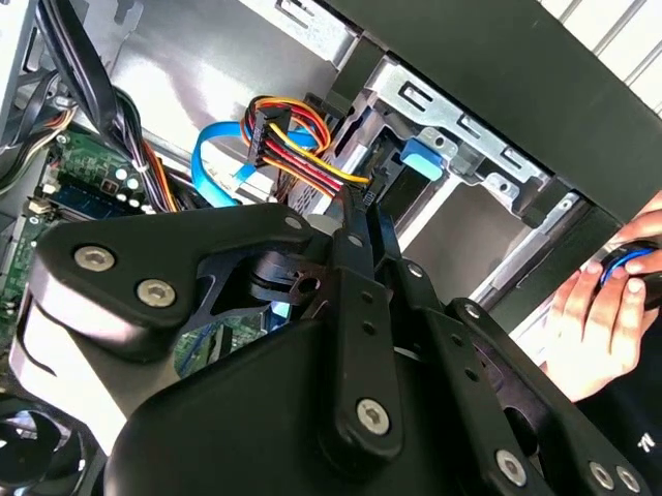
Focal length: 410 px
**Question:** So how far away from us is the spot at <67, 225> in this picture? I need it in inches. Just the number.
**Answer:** 3.0

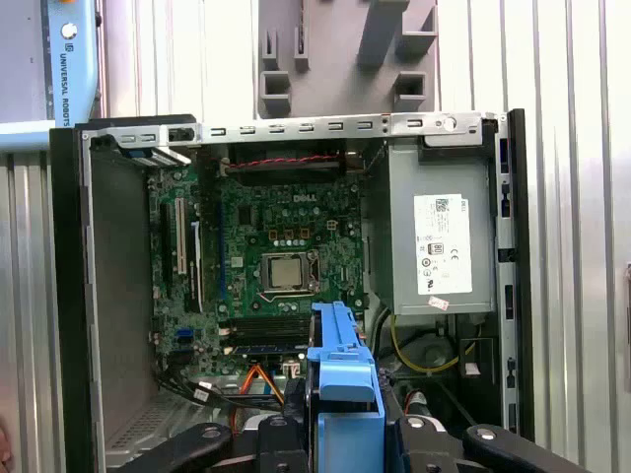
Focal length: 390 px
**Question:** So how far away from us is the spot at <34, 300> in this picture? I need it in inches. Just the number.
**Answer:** 18.6

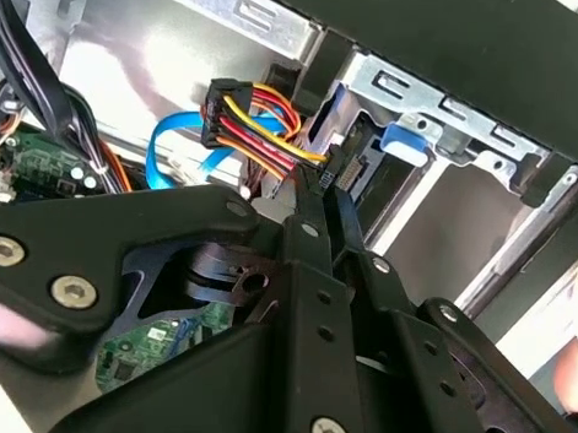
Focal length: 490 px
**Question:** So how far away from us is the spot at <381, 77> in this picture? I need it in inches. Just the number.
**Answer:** 5.9

